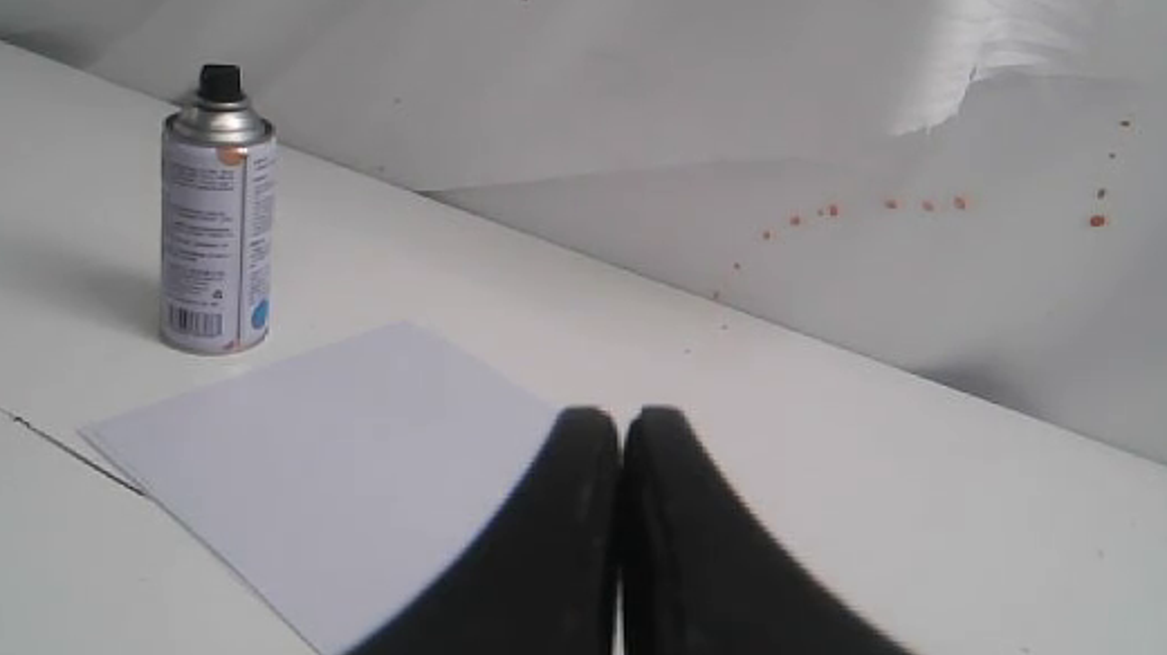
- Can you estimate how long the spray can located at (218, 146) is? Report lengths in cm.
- Around 16.3cm, longest side.
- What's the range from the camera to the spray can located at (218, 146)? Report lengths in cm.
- 57.8cm or so.
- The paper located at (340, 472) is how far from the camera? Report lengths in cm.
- 55.0cm, roughly.
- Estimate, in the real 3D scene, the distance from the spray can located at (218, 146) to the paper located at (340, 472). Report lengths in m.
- My estimate is 0.180m.
